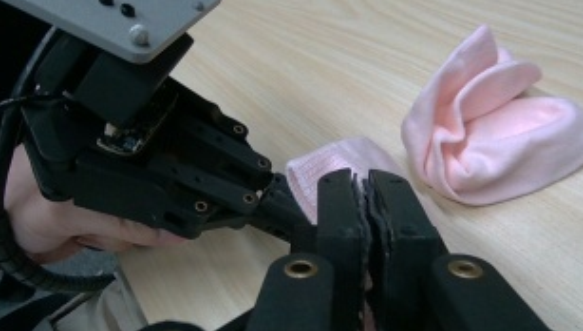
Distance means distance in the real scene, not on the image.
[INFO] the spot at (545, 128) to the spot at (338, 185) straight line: 139 millimetres
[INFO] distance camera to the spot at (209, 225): 180 millimetres
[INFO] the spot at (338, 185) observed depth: 91 millimetres
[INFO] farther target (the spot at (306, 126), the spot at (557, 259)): the spot at (306, 126)
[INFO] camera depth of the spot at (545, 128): 179 millimetres
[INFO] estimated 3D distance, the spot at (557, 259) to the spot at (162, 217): 167 millimetres
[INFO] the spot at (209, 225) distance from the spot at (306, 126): 111 millimetres
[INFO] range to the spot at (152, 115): 181 millimetres
